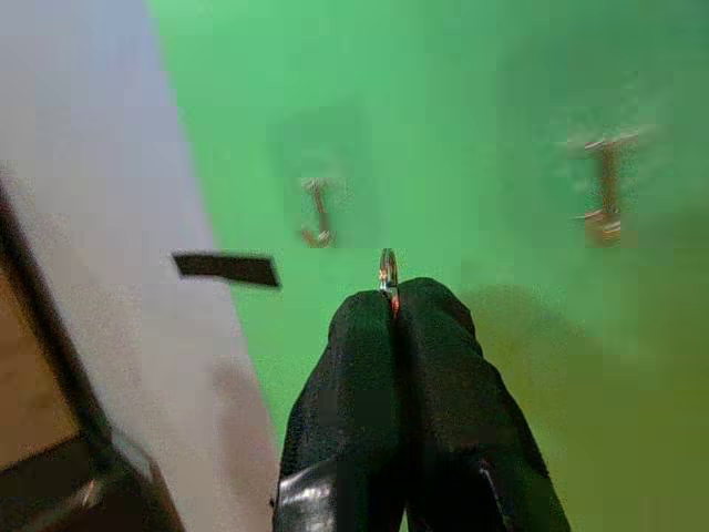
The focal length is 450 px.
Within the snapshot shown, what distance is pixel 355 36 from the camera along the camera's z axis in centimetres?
13.2

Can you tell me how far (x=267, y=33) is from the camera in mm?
155

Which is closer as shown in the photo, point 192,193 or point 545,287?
point 545,287

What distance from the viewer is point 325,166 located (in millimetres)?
160

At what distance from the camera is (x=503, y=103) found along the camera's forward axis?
4.41 inches

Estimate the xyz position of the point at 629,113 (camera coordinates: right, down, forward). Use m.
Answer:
(0.060, -0.032, 0.096)

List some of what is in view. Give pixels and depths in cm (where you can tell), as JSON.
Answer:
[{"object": "hooks", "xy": [318, 214], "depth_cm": 17.1}, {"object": "green panel", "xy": [476, 123], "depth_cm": 11.8}, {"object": "key ring", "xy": [388, 269]}]

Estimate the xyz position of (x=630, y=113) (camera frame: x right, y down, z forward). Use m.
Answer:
(0.060, -0.032, 0.096)

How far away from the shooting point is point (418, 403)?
0.064 meters

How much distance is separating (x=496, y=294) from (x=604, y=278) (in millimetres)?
29

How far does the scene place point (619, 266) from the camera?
108mm

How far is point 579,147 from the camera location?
105 mm

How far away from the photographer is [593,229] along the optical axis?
10.9cm

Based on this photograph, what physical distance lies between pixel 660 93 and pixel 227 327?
231 millimetres

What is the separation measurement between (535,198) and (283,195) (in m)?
0.101

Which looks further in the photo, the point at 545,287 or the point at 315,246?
the point at 315,246

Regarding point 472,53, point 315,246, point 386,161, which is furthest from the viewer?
point 315,246

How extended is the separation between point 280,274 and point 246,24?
0.101 meters
